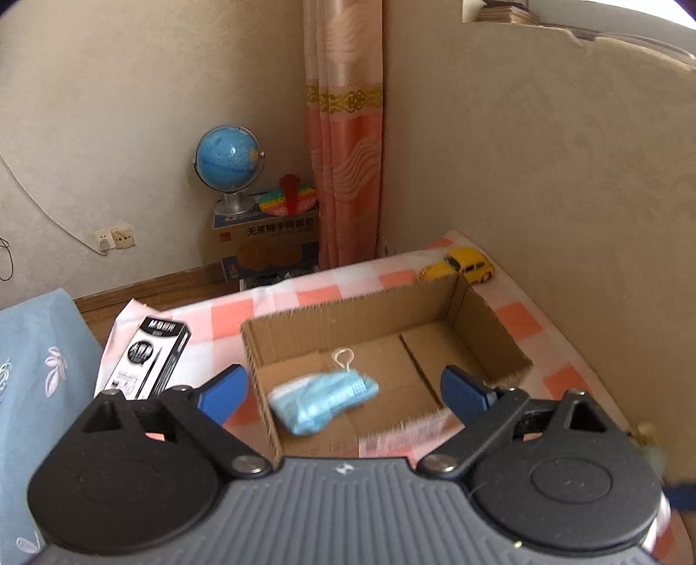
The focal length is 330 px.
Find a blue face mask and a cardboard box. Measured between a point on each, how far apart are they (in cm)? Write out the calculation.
Blue face mask: pixel (305, 403), depth ≈ 24.5 cm
Cardboard box: pixel (402, 334), depth ≈ 34.6 cm
Difference in the image plane ≈ 10.2 cm
Depth difference = 34.6 − 24.5 = 10.1 cm
Total distance = √(difference in the image plane² + depth difference²) = √(10.2² + 10.1²) = 14.4 cm
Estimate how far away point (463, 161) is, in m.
0.479
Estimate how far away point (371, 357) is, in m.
0.328
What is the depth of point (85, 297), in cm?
109.3
